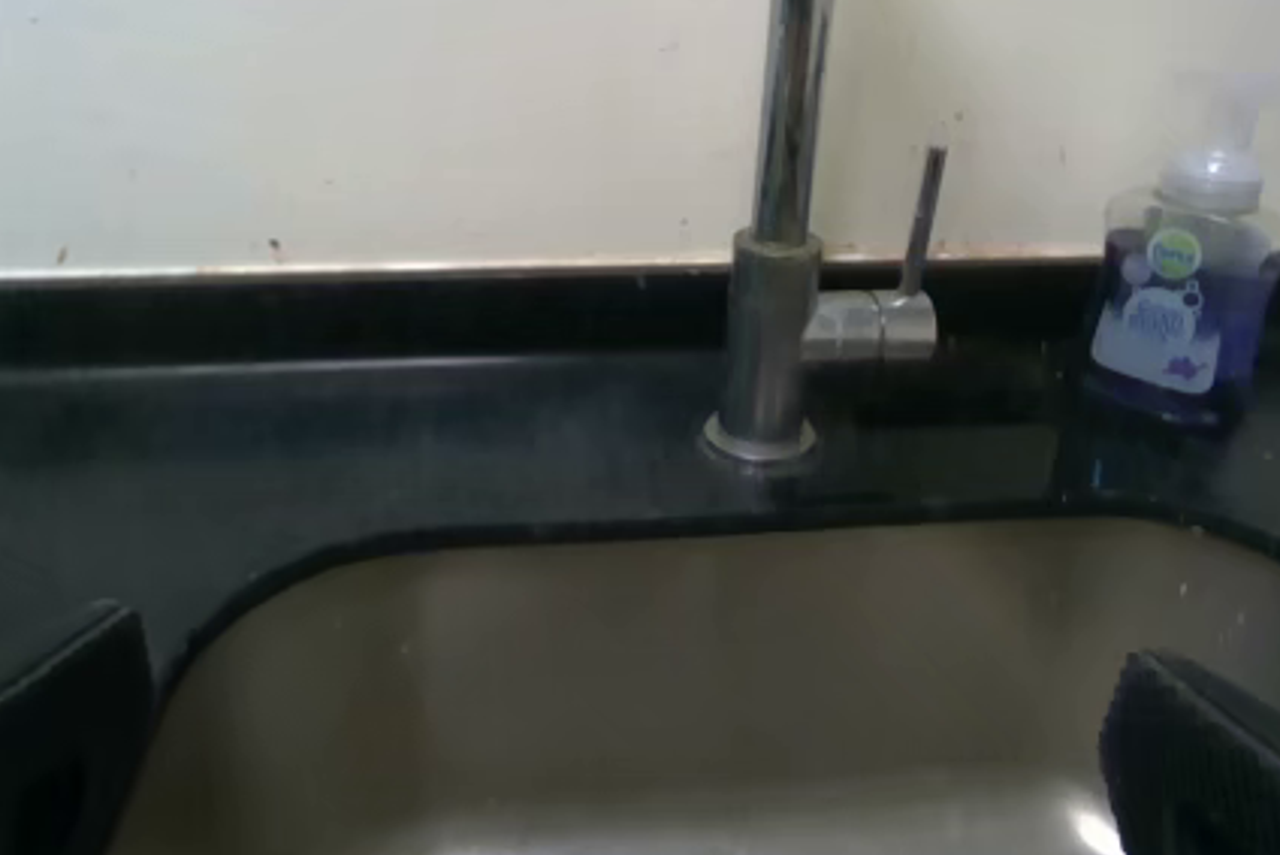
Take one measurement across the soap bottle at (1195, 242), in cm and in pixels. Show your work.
Real span ≈ 16.0 cm
Edge pixels: (1145, 412), (1245, 79)
Span in the image = √((1245 − 1145)² + (412 − 79)²) = 348 px
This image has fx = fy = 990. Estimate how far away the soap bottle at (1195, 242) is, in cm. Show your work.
Depth = focal length × real span ÷ span in the image = 990 × 16.0 ÷ 348 = 45.5 cm
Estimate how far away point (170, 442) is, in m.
0.426
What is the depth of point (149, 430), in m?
0.433
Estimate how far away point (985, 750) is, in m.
0.435
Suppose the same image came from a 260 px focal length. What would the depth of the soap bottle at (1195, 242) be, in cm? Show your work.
Depth = focal length × real span ÷ span in the image = 260 × 16.0 ÷ 348 = 12.0 cm
